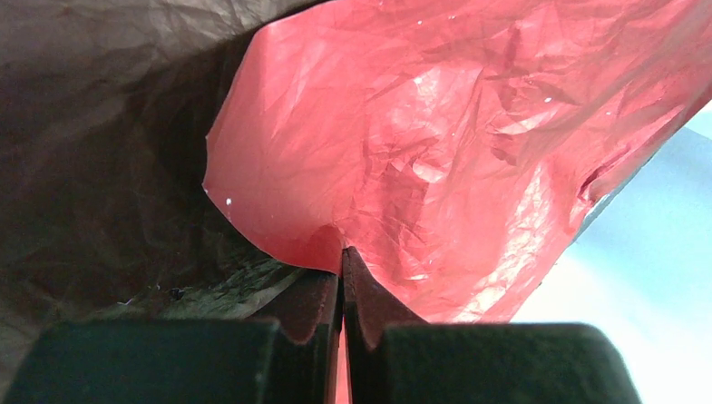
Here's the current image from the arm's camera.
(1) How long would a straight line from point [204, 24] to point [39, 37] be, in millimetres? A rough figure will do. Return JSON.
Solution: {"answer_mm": 25}
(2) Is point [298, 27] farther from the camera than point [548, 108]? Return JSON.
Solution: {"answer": false}
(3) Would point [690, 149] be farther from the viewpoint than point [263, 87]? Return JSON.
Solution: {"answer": true}
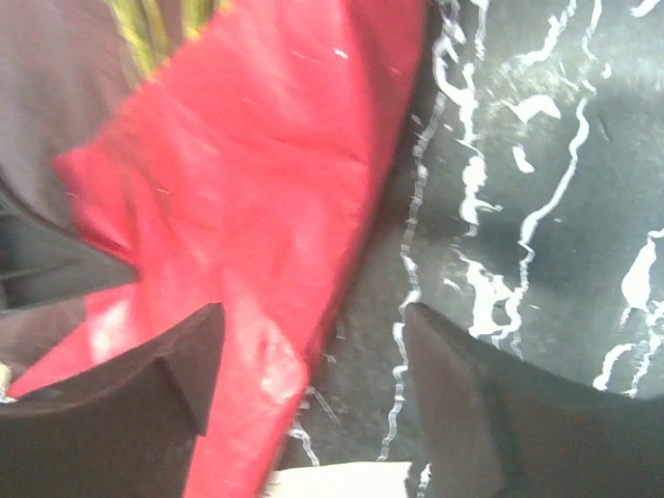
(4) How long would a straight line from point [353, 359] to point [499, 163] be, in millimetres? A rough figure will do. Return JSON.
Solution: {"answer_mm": 127}
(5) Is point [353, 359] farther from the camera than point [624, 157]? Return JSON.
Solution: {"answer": true}
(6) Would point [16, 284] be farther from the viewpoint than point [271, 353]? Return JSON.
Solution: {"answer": true}
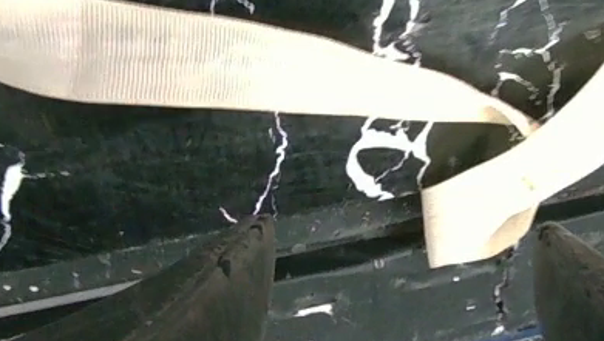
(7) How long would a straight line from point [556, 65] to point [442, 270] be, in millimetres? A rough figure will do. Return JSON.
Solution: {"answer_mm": 92}
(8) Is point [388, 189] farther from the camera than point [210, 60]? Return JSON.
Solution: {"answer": true}
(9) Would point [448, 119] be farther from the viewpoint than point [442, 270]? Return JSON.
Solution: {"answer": false}
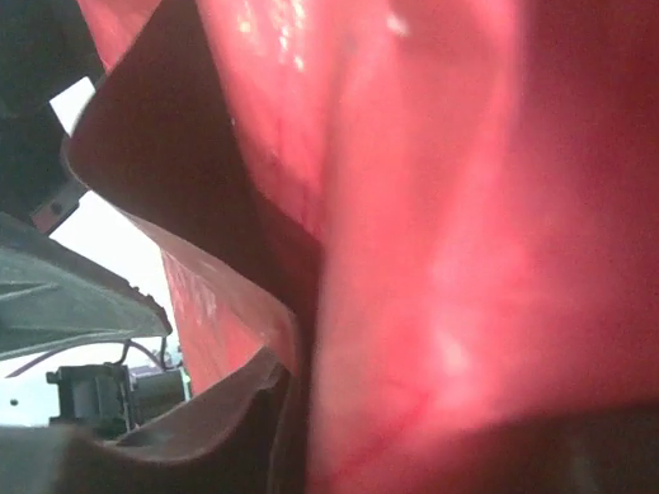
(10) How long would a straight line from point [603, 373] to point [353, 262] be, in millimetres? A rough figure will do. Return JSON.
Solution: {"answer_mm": 36}
